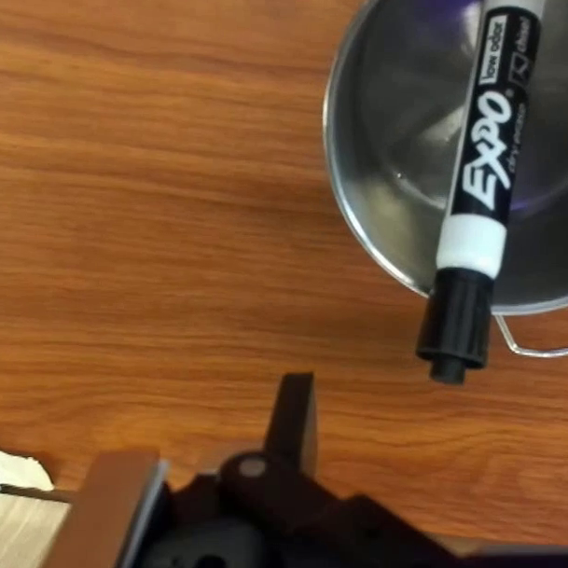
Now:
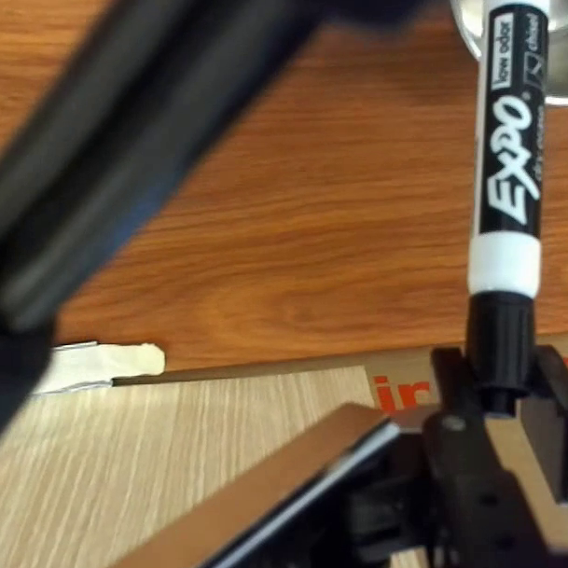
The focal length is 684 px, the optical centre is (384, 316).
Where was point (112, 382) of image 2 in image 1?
[0, 489]
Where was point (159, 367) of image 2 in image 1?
[47, 484]
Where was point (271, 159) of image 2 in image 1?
[188, 291]
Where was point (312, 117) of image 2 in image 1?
[237, 256]
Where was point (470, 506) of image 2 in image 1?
on the gripper
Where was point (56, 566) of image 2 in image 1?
out of view
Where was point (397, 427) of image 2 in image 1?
on the gripper
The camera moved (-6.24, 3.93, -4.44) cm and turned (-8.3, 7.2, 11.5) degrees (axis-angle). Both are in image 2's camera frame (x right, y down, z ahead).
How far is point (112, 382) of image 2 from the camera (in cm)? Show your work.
In image 1: (0, 489)
Lens distortion: small
With the camera's turn undone = (0, 489) rotated by (8.3, -7.2, -11.5) degrees = (-70, 481)
Parallax in x = -70 - 112 = -182 px
Pixels from centre = -70 - 384 = -454 px
Depth = (focal length × move right - pixels from centre × move ahead) / parallax = (684 × (-6.24) - (-454) × (-4.44)) / (-182) = (-4268.16 - 2015.76) / (-182) = -6283.92 / (-182) = 34.5 cm
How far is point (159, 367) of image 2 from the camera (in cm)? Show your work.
In image 1: (47, 484)
Lens distortion: small
With the camera's turn undone = (47, 484) rotated by (8.3, -7.2, -11.5) degrees = (-20, 465)
Parallax in x = -20 - 159 = -179 px
Pixels from centre = -20 - 384 = -404 px
Depth = (focal length × move right - pixels from centre × move ahead) / parallax = (684 × (-6.24) - (-404) × (-4.44)) / (-179) = (-4268.16 - 1793.76) / (-179) = -6061.92 / (-179) = 33.9 cm
